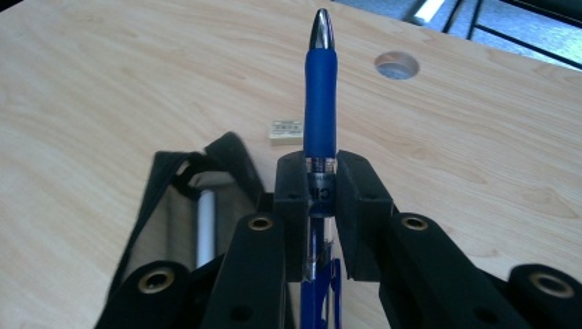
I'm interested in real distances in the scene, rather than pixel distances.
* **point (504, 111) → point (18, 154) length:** 48.6 cm
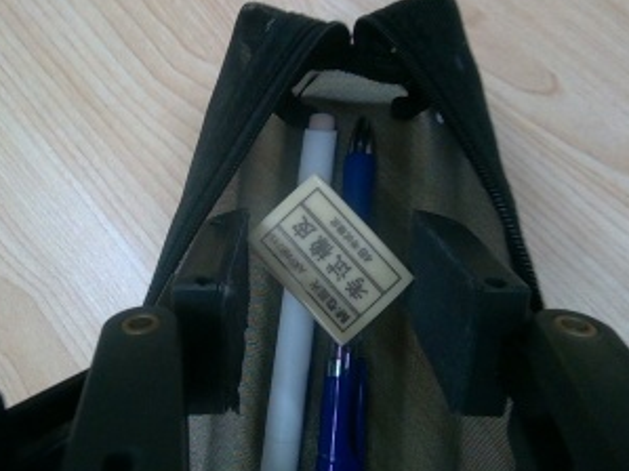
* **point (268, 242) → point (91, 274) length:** 10.6 cm
